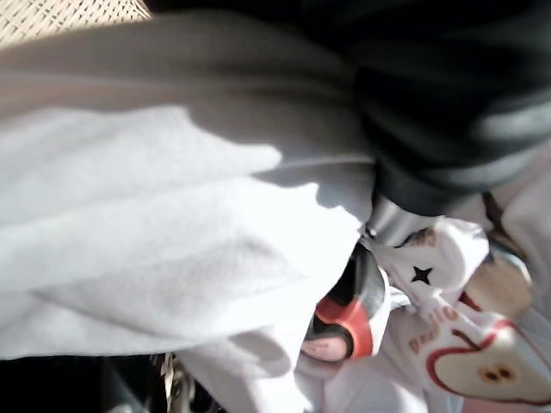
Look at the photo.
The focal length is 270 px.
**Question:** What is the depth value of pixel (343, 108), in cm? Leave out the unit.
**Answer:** 6.9

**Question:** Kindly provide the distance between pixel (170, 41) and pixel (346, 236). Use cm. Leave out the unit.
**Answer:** 6.3

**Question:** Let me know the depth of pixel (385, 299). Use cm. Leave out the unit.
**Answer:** 9.7

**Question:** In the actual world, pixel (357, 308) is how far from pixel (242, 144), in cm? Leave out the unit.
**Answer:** 6.6

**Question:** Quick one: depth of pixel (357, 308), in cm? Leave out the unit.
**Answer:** 9.1

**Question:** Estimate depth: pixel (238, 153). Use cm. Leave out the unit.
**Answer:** 6.1

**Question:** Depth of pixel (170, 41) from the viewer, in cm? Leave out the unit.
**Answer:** 6.1

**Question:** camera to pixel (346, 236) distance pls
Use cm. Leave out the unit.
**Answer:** 7.3

